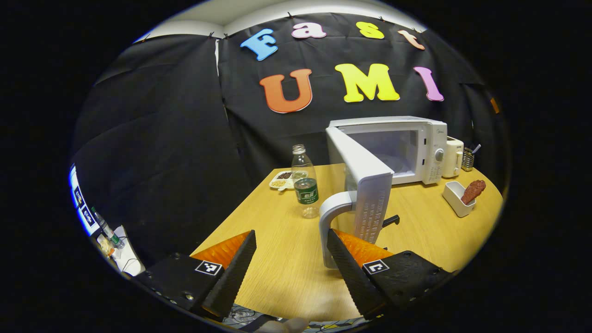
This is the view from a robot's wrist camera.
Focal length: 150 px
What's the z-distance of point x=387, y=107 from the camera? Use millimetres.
Depth: 627 mm.
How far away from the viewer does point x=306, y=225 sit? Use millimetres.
I'd estimate 344 mm.
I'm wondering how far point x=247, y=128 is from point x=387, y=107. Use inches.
I get 31.9 in.
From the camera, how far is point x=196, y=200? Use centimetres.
I'd say 63.4 cm.
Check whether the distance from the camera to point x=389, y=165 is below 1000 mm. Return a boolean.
true
